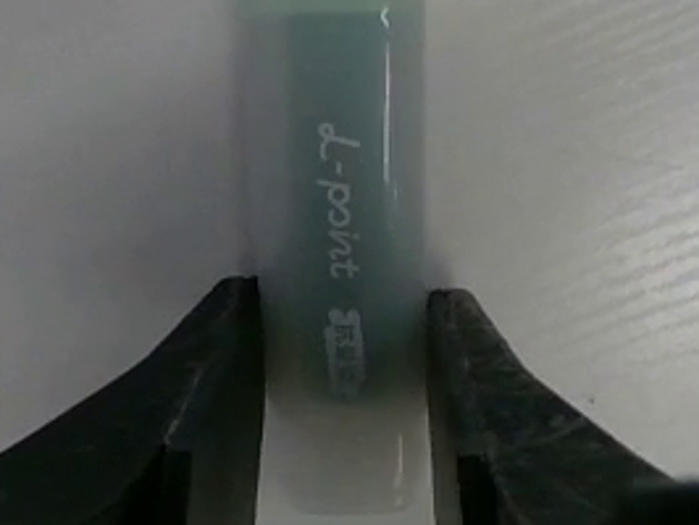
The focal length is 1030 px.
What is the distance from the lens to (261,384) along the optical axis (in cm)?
13.6

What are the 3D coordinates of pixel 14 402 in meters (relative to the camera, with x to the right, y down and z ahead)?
(-0.049, 0.020, 0.153)

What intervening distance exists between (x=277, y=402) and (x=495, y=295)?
0.035m

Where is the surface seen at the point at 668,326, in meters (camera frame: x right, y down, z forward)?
(0.045, 0.009, 0.144)

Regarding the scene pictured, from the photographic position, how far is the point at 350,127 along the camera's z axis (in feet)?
0.433

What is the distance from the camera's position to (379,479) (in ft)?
0.502

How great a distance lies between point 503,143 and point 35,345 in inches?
2.85

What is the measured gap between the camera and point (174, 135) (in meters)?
0.138

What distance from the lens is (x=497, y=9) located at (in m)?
0.130

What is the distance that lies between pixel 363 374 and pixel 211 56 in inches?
1.91

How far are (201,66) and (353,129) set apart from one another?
22 mm

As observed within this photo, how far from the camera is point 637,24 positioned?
0.424ft

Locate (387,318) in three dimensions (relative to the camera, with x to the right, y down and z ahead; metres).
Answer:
(0.005, 0.008, 0.143)

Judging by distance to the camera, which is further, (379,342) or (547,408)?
(379,342)

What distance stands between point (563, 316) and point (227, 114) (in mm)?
54

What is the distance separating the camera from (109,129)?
138 mm

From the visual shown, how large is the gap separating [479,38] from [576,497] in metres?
0.073

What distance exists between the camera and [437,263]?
0.467ft

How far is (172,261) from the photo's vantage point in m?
0.143
